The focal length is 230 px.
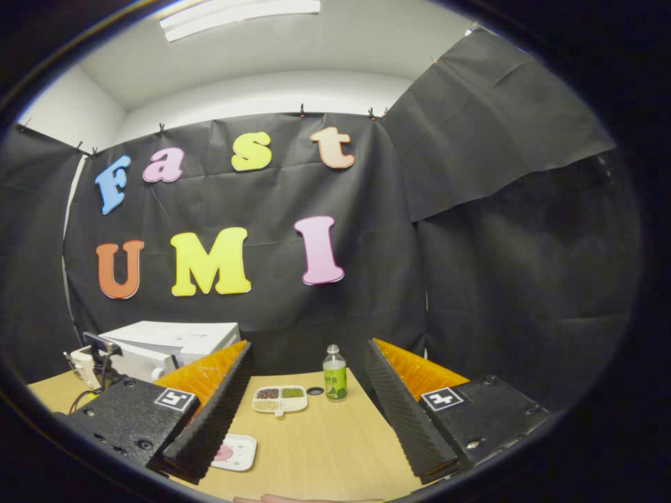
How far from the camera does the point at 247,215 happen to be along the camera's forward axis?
35.52 inches

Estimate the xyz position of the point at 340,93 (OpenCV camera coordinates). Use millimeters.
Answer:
(89, -1246, 1190)

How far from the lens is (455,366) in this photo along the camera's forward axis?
2.247 feet

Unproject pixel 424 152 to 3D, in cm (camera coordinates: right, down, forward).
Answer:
(39.6, -47.2, 81.4)

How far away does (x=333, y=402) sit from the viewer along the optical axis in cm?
52.7

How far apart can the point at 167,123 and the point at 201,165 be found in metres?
0.540

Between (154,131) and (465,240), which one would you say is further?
(154,131)

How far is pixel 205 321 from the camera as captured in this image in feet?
2.541

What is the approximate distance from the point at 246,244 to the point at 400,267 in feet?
2.161

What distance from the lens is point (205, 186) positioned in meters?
0.858

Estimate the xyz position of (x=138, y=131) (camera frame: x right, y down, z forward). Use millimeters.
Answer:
(-1154, -873, 753)

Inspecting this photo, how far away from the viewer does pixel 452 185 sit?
706 mm

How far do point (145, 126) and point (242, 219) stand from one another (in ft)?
3.461

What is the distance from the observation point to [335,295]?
0.896 m

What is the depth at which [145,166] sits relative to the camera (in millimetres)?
765

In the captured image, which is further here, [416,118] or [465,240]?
[416,118]

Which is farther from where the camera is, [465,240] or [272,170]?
[272,170]

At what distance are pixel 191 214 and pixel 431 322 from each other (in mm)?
1190

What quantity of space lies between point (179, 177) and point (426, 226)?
116.6cm

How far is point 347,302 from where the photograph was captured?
900mm

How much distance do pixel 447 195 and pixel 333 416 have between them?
35.09 inches
